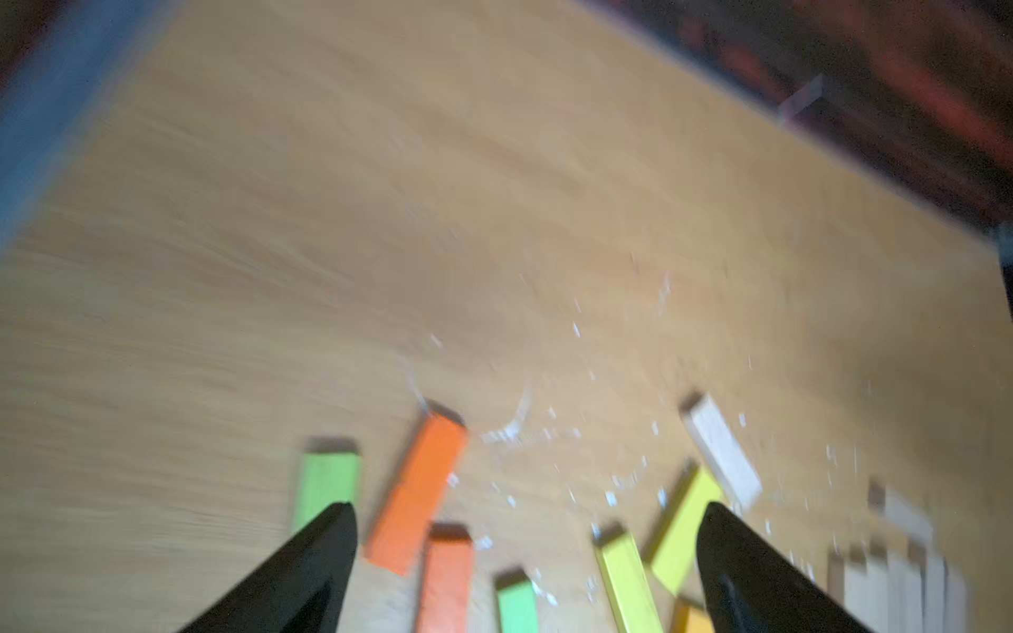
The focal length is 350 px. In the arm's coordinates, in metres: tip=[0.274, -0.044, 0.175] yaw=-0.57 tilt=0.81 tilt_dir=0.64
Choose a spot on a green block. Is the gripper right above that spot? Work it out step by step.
Green block: at (328, 484)
Going straight down, the gripper lands at: (435, 464)
Gap right in the image ≈ -0.063 m
Gap up in the image ≈ -0.009 m
Image right, in the arm's axes = (cos(yaw), sin(yaw)) = (cos(-0.57), sin(-0.57)) = (0.842, -0.540)
Image up, in the arm's axes = (-sin(yaw), cos(yaw)) = (0.540, 0.842)
Move = gap right · image right + gap up · image up = -0.063 · (0.842, -0.540) + (-0.009) · (0.540, 0.842) = (-0.058, 0.026) m
Target = tip + move = (0.274, -0.044) + (-0.058, 0.026) = (0.216, -0.018) m
Distance to move = √((-0.058)² + 0.026²) = 0.064 m
Lined up (within 0.02 m)? 0.064 ≥ 0.02, so no
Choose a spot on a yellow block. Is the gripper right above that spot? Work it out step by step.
Yellow block: at (624, 576)
Going straight down, the gripper lands at: (435, 464)
Gap right in the image ≈ 0.142 m
Gap up in the image ≈ -0.077 m
Image right, in the arm's axes = (cos(yaw), sin(yaw)) = (cos(-0.57), sin(-0.57)) = (0.842, -0.540)
Image up, in the arm's axes = (-sin(yaw), cos(yaw)) = (0.540, 0.842)
Move = gap right · image right + gap up · image up = 0.142 · (0.842, -0.540) + (-0.077) · (0.540, 0.842) = (0.078, -0.142) m
Target = tip + move = (0.274, -0.044) + (0.078, -0.142) = (0.352, -0.186) m
Distance to move = √(0.078² + (-0.142)²) = 0.162 m
Lined up (within 0.02 m)? 0.162 ≥ 0.02, so no
